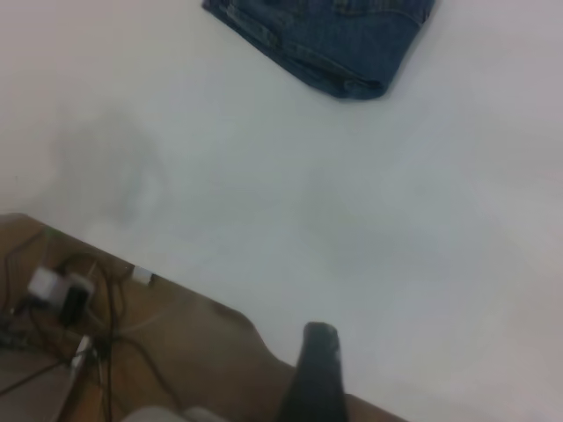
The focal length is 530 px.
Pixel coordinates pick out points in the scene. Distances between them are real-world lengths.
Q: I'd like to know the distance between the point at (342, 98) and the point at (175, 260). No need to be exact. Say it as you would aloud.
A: Twenty-five centimetres.
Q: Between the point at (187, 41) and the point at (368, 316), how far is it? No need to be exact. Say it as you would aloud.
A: Thirty-nine centimetres.
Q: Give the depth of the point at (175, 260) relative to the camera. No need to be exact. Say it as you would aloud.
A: Fifty-seven centimetres.
